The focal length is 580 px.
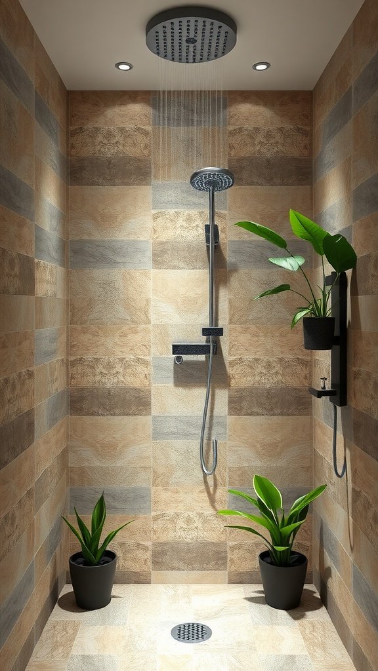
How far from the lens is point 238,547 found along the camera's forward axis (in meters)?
2.85

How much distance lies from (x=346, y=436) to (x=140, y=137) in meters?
1.71

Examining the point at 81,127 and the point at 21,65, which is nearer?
the point at 21,65

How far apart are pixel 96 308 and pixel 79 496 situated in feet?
3.07

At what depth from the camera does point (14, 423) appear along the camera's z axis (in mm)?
1983

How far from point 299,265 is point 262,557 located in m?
1.37

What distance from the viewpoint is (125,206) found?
2.84 meters

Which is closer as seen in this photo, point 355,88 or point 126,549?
point 355,88

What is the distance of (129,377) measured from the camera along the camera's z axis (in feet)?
9.37

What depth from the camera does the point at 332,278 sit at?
2.37m

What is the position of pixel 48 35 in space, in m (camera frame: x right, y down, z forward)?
(-0.56, -1.20, 2.31)

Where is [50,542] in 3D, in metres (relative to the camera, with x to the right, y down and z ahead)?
(-0.60, 0.90, 2.52)

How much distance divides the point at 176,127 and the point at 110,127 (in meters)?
0.32

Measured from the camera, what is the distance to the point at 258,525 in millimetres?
2871

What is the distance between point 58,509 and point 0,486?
2.93 feet

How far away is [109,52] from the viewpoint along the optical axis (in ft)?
8.03

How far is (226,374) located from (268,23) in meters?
1.54

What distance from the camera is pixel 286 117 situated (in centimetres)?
284

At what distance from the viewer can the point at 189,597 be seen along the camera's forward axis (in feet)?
8.86

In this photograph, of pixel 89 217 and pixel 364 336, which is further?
pixel 89 217

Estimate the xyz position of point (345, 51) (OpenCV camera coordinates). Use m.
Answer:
(0.62, -1.12, 2.28)
